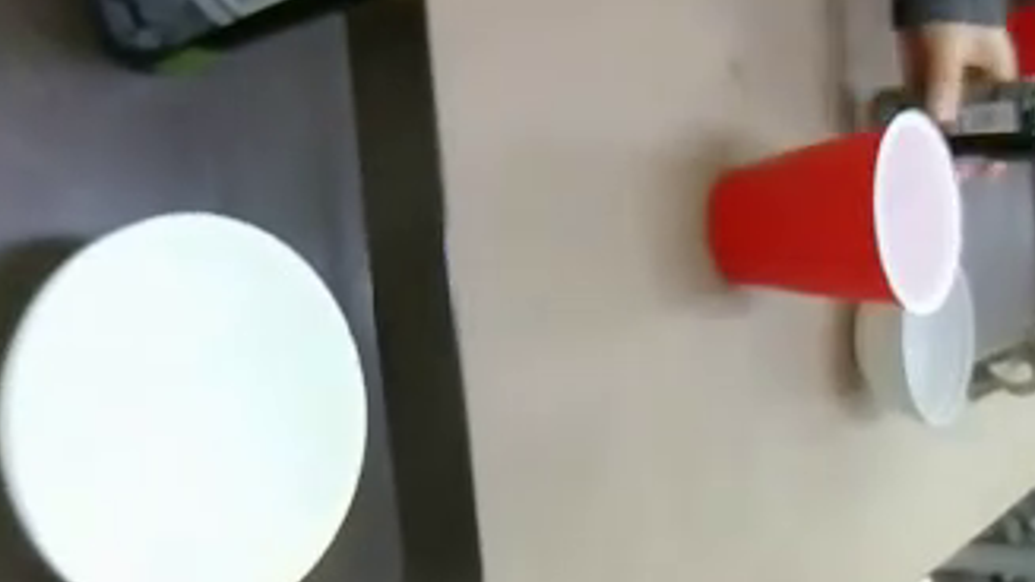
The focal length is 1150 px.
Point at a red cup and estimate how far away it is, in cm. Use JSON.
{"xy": [849, 219], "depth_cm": 52.7}
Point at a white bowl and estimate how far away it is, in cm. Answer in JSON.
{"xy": [913, 355], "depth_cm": 72.8}
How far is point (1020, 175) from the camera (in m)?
0.951
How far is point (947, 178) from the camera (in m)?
0.571
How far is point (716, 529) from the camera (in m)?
0.634
